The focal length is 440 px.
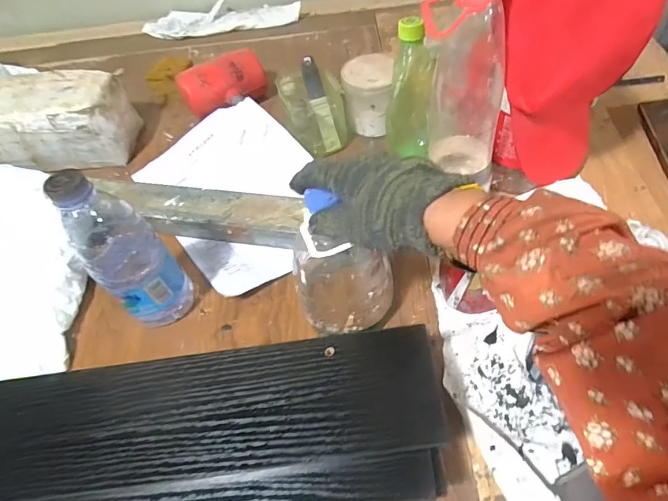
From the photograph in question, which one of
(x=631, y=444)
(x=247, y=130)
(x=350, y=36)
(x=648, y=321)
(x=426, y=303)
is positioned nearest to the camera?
(x=648, y=321)

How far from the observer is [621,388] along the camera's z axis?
0.20m

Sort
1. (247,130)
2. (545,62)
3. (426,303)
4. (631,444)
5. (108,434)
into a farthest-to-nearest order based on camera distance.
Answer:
1. (247,130)
2. (426,303)
3. (545,62)
4. (108,434)
5. (631,444)

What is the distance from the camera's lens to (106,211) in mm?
391

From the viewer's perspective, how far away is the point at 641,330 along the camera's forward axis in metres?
0.19

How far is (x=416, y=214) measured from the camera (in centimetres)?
28.1

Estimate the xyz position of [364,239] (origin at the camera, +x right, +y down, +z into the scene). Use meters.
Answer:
(0.022, -0.008, 0.307)

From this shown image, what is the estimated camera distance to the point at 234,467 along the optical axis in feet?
1.05

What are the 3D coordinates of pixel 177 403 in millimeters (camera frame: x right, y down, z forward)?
(-121, 120, 352)

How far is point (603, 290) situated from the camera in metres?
0.20

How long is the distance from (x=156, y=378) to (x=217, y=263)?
0.19m

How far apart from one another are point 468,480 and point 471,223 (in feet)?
0.79

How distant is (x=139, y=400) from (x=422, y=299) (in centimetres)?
28.4

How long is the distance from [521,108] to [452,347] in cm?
24.8

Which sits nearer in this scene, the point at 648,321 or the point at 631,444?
the point at 648,321

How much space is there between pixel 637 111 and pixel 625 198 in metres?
0.17

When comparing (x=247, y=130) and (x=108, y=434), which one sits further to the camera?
(x=247, y=130)

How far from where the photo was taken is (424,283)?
487 mm

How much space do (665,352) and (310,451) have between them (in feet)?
0.77

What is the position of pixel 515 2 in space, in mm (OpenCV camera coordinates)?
(157, -215, 366)

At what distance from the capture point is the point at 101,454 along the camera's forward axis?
0.34m

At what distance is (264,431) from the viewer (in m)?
0.33

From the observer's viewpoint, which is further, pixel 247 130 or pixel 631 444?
pixel 247 130
